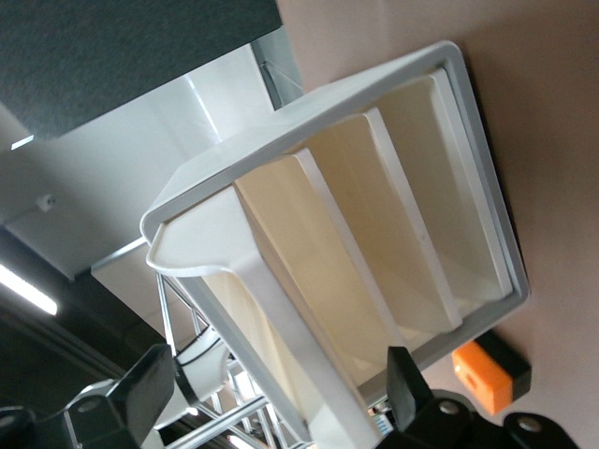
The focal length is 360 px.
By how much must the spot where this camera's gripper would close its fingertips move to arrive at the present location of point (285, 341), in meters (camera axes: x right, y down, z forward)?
(0.002, -0.005, 0.017)

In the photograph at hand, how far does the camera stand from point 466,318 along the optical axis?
395mm

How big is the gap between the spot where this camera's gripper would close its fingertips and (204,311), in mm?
151

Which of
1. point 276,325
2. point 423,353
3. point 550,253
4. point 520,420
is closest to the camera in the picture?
point 520,420

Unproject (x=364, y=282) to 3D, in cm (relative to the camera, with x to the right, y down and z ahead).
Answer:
(5.8, 5.0, 34.0)

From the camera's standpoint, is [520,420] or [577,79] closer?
[520,420]

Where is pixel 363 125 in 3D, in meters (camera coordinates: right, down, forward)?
(0.054, -0.091, 0.321)

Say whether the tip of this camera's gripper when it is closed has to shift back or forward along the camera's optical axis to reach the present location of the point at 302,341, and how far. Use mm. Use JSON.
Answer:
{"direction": "forward", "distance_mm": 19}

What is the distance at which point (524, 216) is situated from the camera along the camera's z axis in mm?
336

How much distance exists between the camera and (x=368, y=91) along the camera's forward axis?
0.927 ft

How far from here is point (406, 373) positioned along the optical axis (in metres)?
0.126

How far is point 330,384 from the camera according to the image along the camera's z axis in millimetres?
194

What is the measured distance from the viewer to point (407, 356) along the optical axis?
5.47 inches

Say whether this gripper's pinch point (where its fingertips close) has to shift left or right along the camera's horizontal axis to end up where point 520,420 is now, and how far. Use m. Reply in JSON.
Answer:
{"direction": "right", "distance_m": 0.070}

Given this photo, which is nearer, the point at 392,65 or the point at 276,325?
the point at 276,325

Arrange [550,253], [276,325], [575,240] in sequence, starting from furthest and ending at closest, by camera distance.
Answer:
[550,253] → [575,240] → [276,325]

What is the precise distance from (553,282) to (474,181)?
12.6cm

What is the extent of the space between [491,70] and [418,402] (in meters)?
0.273

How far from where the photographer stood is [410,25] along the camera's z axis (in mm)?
346

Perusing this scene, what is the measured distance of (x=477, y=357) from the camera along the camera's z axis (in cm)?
50.3

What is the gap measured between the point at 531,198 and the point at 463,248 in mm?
115

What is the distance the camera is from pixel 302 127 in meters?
0.277

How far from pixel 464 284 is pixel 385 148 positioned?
21.8cm

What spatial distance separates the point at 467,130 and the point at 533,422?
0.913ft

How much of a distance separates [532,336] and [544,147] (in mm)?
260

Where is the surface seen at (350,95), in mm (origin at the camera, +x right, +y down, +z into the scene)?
(38, -104, 283)

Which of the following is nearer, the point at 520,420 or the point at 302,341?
the point at 520,420
